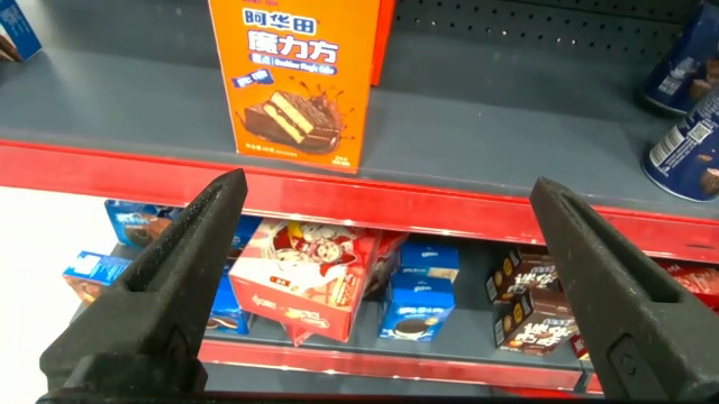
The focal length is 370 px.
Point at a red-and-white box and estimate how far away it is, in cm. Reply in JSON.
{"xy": [300, 268], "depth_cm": 44.1}
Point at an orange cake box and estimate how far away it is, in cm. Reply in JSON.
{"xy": [296, 44], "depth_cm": 22.5}
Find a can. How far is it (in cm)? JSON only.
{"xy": [682, 77], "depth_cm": 37.1}
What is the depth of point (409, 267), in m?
0.569
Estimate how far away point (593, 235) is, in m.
0.096
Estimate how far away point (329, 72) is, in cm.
23.6
